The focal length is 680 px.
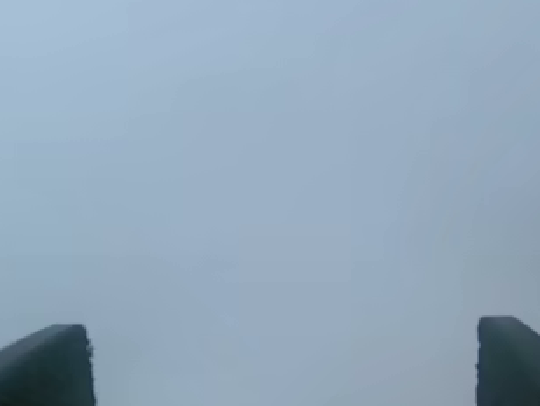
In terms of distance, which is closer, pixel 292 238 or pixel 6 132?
pixel 6 132

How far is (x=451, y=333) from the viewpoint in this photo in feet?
1.315

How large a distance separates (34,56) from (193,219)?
0.098m

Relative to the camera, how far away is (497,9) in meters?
0.315

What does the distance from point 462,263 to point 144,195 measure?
180 mm

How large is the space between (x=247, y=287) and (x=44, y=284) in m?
0.094

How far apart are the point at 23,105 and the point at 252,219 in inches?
4.41

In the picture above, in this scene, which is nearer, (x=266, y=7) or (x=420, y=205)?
(x=266, y=7)

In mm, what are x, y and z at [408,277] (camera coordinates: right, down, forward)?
(77, 41, 373)

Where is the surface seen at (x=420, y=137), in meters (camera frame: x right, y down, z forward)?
(0.075, -0.033, 0.336)

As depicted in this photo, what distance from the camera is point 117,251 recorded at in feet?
1.067

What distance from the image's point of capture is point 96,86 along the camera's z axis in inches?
11.43

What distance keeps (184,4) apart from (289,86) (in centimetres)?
5.8

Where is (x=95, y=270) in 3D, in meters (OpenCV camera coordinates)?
(-0.079, 0.031, 0.327)

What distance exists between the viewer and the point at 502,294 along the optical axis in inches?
15.69

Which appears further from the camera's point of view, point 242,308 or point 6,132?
point 242,308

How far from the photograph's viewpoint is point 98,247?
12.69 inches

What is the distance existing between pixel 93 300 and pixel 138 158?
0.074m

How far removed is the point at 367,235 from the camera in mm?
354

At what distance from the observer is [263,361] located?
0.374 metres

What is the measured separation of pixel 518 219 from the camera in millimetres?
375
